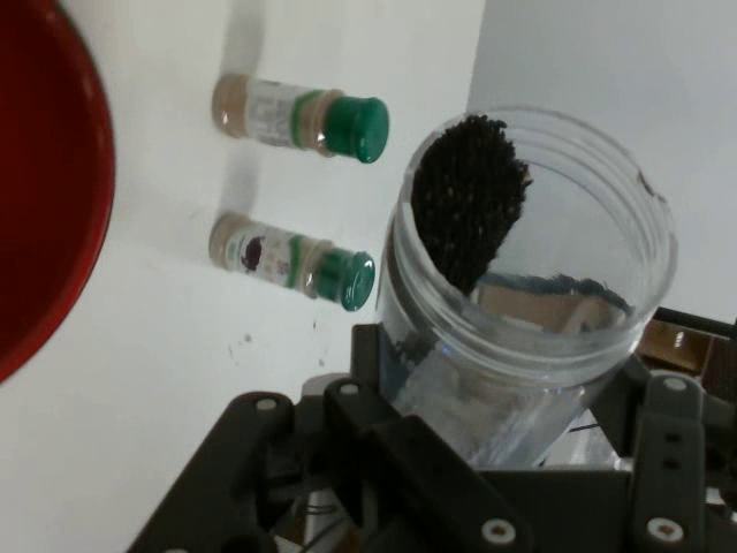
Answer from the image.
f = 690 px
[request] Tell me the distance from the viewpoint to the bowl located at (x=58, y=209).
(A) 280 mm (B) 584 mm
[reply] A
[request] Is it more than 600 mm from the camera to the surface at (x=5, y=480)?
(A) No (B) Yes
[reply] A
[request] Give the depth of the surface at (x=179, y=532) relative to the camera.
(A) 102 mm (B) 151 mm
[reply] A
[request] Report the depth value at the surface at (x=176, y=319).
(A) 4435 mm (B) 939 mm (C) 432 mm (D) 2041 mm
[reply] C
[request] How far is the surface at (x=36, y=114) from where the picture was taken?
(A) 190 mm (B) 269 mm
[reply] B
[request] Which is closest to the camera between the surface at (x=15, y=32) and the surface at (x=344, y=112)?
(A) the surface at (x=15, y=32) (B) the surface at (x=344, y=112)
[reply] A
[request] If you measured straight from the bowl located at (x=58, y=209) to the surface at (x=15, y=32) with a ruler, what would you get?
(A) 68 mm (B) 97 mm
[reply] A
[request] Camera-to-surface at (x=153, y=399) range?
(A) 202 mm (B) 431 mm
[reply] B
